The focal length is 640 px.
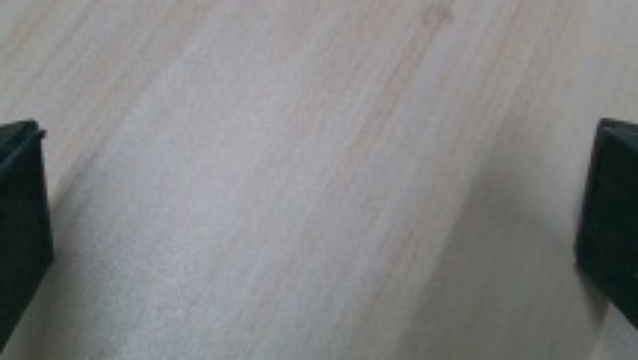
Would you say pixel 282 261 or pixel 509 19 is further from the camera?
pixel 509 19

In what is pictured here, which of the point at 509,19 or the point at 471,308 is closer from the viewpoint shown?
the point at 471,308

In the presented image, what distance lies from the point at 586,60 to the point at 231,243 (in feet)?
0.241

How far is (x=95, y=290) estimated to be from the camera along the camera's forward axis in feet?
0.317

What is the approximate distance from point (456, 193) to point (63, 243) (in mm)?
64

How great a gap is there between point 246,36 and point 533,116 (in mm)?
53

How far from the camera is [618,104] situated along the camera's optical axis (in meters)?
0.119

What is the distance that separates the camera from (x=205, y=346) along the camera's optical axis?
9.5 centimetres

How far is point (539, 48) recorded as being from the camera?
12.2 centimetres

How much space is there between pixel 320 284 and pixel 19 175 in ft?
0.156

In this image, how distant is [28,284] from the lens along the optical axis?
0.284 ft

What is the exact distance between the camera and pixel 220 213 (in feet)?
0.339

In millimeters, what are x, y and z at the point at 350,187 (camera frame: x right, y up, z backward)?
(5, -1, -107)

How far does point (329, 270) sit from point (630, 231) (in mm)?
42

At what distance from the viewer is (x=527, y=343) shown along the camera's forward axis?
0.331ft

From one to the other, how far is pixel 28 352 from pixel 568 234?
8.5cm

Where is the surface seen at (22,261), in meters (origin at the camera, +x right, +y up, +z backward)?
(-0.038, -0.010, -0.078)

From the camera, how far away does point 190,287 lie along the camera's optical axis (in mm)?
98

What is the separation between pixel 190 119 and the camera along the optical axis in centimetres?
10.9

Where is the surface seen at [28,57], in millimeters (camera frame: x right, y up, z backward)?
(-53, 22, -110)

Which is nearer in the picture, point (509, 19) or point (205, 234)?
point (205, 234)
